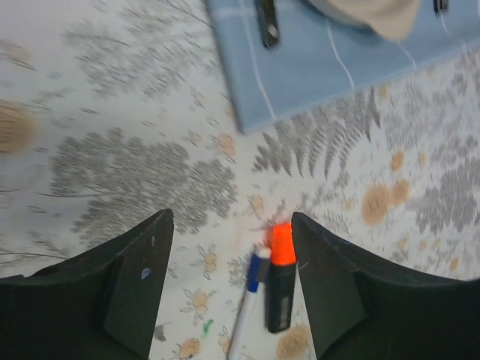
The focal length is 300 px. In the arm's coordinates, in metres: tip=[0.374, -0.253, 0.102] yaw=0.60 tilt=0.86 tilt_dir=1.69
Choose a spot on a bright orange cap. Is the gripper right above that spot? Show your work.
Bright orange cap: pixel (280, 236)
Where the gripper would land: (181, 192)
Gap right in the image: about 0.082 m
Gap up in the image: about -0.043 m
Image right, in the arm's axes = (cos(yaw), sin(yaw)) = (cos(0.60), sin(0.60)) = (0.825, 0.565)
Image up, in the arm's axes = (-sin(yaw), cos(yaw)) = (-0.565, 0.825)
Move = gap right * image right + gap up * image up = 0.082 * (0.825, 0.565) + (-0.043) * (-0.565, 0.825) = (0.092, 0.011) m
Target = tip + move = (0.374, -0.253) + (0.092, 0.011) = (0.466, -0.242) m
Distance to move = sqrt(0.092^2 + 0.011^2) = 0.093 m
Lined up (within 0.02 m)? 0.093 >= 0.02, so no
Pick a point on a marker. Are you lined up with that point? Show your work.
Marker: pixel (280, 281)
Where the gripper would land: (181, 192)
Gap right in the image: about 0.085 m
Gap up in the image: about -0.085 m
Image right, in the arm's axes = (cos(yaw), sin(yaw)) = (cos(0.60), sin(0.60)) = (0.825, 0.565)
Image up, in the arm's axes = (-sin(yaw), cos(yaw)) = (-0.565, 0.825)
Move = gap right * image right + gap up * image up = 0.085 * (0.825, 0.565) + (-0.085) * (-0.565, 0.825) = (0.118, -0.022) m
Target = tip + move = (0.374, -0.253) + (0.118, -0.022) = (0.492, -0.275) m
Distance to move = sqrt(0.118^2 + (-0.022)^2) = 0.120 m
Lined up (within 0.02 m)? 0.120 >= 0.02, so no
